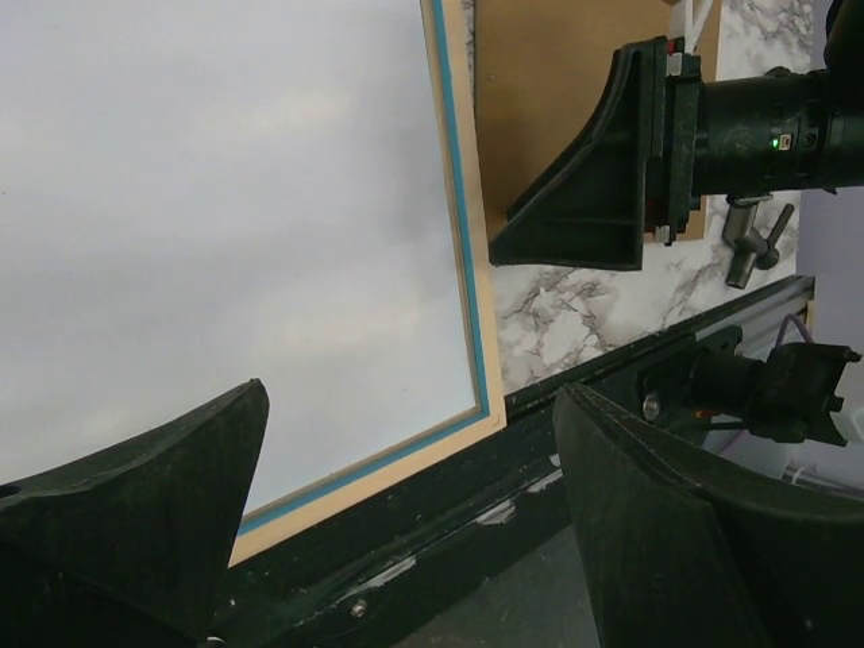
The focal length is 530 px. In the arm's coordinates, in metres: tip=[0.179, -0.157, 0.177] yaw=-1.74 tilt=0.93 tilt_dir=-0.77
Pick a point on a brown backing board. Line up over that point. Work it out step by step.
Brown backing board: at (544, 50)
Going straight down, the gripper lands at: (237, 330)
Error right in the picture ≈ 0.220 m
Error up in the picture ≈ 0.182 m
Picture right, in the arm's axes = (cos(yaw), sin(yaw)) = (cos(-1.74), sin(-1.74)) = (-0.168, -0.986)
Picture up, in the arm's axes = (-sin(yaw), cos(yaw)) = (0.986, -0.168)
Move = error right × picture right + error up × picture up = 0.220 × (-0.168, -0.986) + 0.182 × (0.986, -0.168) = (0.142, -0.247) m
New position = tip + move = (0.179, -0.157) + (0.142, -0.247) = (0.321, -0.404) m
Distance to move = √(0.142² + (-0.247)²) = 0.285 m
Lined up already (within 0.02 m)? 0.285 ≥ 0.02, so no
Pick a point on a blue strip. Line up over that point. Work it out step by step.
Blue strip: at (373, 466)
Going straight down, the gripper lands at: (237, 330)
Error right in the picture ≈ 0.072 m
Error up in the picture ≈ -0.090 m
Picture right, in the arm's axes = (cos(yaw), sin(yaw)) = (cos(-1.74), sin(-1.74)) = (-0.168, -0.986)
Picture up, in the arm's axes = (-sin(yaw), cos(yaw)) = (0.986, -0.168)
Move = error right × picture right + error up × picture up = 0.072 × (-0.168, -0.986) + (-0.090) × (0.986, -0.168) = (-0.101, -0.056) m
New position = tip + move = (0.179, -0.157) + (-0.101, -0.056) = (0.078, -0.213) m
Distance to move = √((-0.101)² + (-0.056)²) = 0.115 m
Lined up already (within 0.02 m)? 0.115 ≥ 0.02, so no
